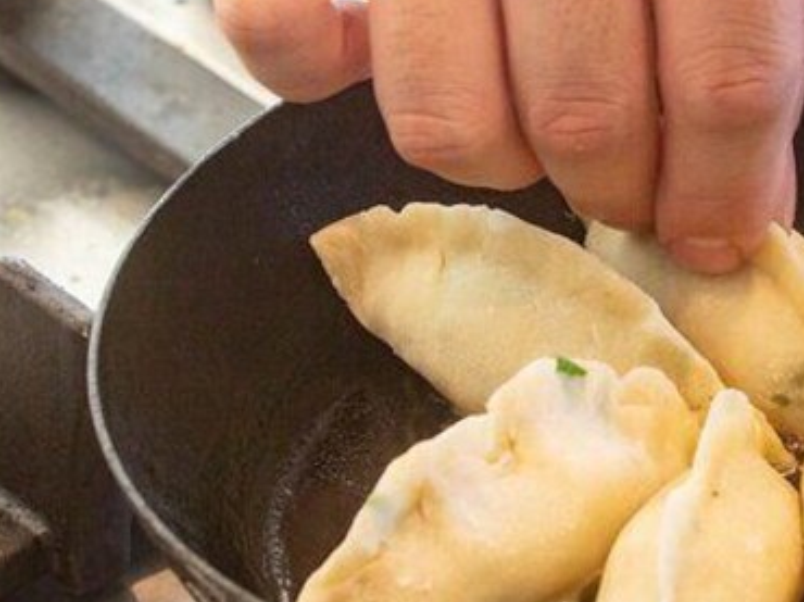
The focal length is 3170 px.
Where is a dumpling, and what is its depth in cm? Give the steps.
Pixel: (494, 298)
Edges: (311, 246), (711, 368)
Size in pixels = √((711 − 311)² + (368 − 246)²) = 418 px
Actual size ≈ 8.1 cm
Depth = focal length × actual size ÷ size in pixels = 3170 × 8.1 ÷ 418 = 61.4 cm
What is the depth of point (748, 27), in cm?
53.2
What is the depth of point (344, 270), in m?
0.618
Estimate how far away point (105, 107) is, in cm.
74.3
